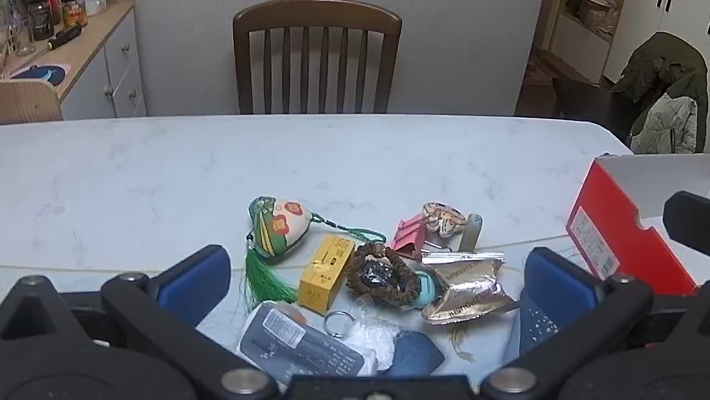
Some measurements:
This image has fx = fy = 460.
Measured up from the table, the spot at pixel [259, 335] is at 47 mm.
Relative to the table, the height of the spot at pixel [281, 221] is 38 mm.
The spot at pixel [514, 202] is 0 mm above the table.
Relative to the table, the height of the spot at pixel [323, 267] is 31 mm.
